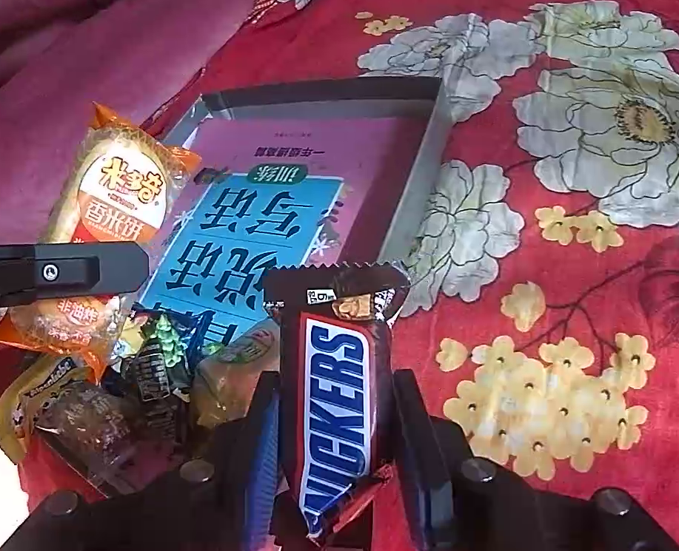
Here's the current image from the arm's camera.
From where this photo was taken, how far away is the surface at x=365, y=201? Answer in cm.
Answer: 27.1
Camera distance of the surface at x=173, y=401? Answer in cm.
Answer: 18.7
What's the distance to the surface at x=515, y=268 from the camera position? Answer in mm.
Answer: 207
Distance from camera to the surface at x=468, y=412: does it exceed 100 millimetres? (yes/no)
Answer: yes
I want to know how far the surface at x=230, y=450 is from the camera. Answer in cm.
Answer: 8.7
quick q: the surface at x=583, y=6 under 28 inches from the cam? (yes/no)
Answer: yes
